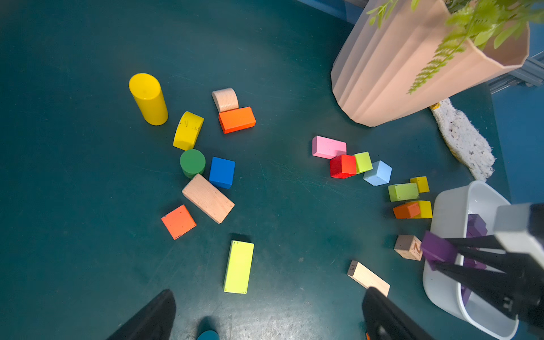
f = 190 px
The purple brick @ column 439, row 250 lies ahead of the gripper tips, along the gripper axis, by 0.128 metres.
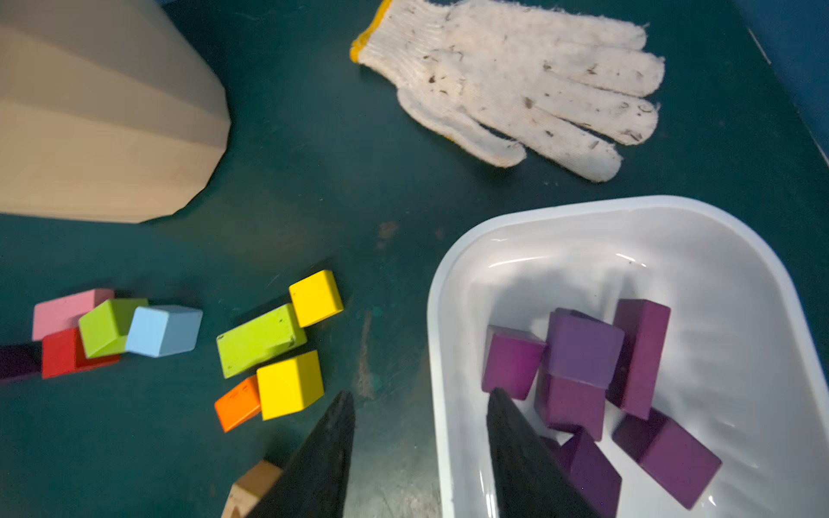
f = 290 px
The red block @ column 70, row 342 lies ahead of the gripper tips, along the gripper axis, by 0.100 metres.
